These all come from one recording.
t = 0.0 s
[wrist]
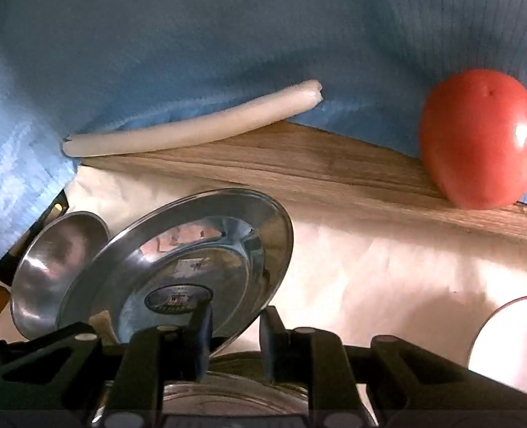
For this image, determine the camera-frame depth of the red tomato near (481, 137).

The red tomato near (481, 137) lies at roughly 14.5 cm from the camera.

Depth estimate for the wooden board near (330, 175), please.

The wooden board near (330, 175) appears at a camera distance of 22.8 cm.

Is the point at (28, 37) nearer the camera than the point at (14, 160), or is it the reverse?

Measured from the camera, the closer of the point at (28, 37) and the point at (14, 160) is the point at (28, 37).

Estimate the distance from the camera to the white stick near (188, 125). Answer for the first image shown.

From the lens, the white stick near (188, 125) is about 26.6 cm away.

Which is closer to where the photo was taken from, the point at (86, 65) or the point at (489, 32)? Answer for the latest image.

For the point at (86, 65) versus the point at (489, 32), closer to the camera is the point at (489, 32).

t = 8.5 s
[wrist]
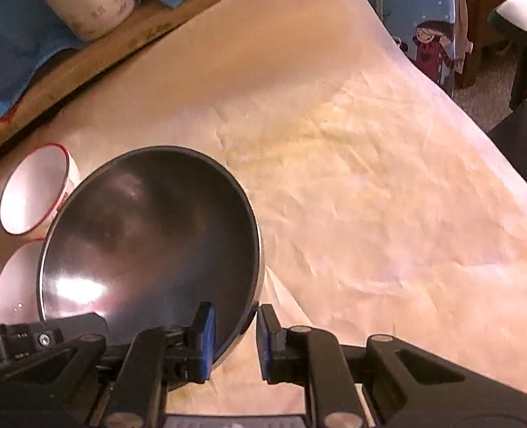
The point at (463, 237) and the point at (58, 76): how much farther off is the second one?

The extra depth of the point at (58, 76) over the point at (463, 237) is 8.6 cm.

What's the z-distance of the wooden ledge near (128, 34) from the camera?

From where the picture was taken, the wooden ledge near (128, 34) is about 27.1 cm away.

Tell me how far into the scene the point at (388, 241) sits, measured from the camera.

The point at (388, 241) appears at a camera distance of 20.7 cm.

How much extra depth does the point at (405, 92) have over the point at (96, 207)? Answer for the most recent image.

Measured from the camera, the point at (405, 92) sits behind the point at (96, 207) by 6.3 cm.

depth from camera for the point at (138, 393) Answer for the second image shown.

From the lens, the point at (138, 393) is about 6.0 cm away.

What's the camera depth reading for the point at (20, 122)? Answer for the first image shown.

The point at (20, 122) appears at a camera distance of 27.7 cm.

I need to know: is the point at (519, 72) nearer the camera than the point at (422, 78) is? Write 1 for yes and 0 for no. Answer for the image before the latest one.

1

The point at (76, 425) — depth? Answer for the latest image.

Along the camera's viewing axis, the point at (76, 425) is 4.8 cm out.

